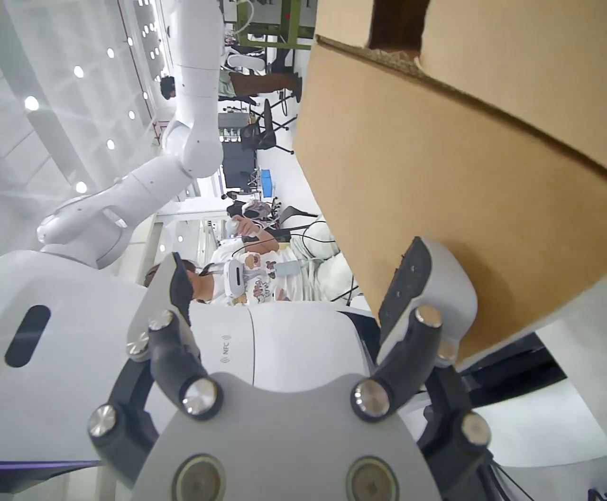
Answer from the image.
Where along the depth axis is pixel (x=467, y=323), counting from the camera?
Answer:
About 7.6 centimeters from the camera.
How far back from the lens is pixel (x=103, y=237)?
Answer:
It's about 42.3 centimeters away.
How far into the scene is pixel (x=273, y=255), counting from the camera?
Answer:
Depth: 107.7 centimeters.
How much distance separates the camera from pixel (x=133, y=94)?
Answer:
That's 524.4 centimeters.
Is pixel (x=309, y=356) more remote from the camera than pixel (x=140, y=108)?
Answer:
Nope.
